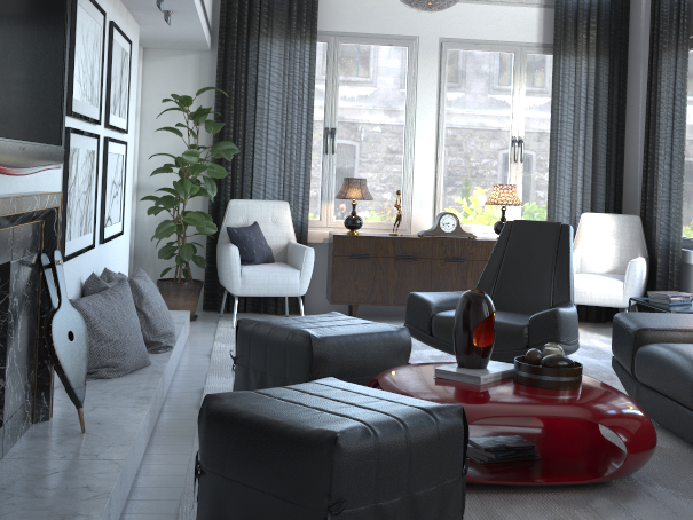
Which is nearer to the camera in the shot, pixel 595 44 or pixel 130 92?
pixel 130 92

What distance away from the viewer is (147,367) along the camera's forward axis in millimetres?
4473

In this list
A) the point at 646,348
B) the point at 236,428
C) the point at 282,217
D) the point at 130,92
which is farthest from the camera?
the point at 282,217

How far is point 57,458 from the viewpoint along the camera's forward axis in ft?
10.00

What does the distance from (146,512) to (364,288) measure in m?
4.11

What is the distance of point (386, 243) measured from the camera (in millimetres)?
7075

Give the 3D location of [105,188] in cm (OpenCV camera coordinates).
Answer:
(-117, -35, 493)

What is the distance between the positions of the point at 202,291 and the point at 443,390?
4.20m

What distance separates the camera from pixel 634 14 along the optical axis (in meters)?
7.61

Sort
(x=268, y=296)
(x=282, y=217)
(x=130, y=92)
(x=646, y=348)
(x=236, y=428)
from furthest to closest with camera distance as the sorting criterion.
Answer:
(x=282, y=217)
(x=268, y=296)
(x=130, y=92)
(x=646, y=348)
(x=236, y=428)

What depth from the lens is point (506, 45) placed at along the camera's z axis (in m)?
7.54

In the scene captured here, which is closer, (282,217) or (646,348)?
(646,348)

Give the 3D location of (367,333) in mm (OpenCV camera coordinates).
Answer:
(87, 306, 4304)

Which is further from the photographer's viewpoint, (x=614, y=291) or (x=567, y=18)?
(x=567, y=18)

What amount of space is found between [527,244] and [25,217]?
3.07 m

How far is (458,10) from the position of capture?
7478 millimetres

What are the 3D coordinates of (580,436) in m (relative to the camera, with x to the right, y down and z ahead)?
(0.91, 0.68, 4.02)

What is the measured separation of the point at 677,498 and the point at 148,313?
8.25ft

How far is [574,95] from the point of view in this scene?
7477mm

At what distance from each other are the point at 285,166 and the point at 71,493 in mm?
4722

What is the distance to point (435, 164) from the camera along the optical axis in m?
7.57

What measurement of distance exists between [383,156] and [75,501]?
5146mm

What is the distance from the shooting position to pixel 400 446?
2720 millimetres
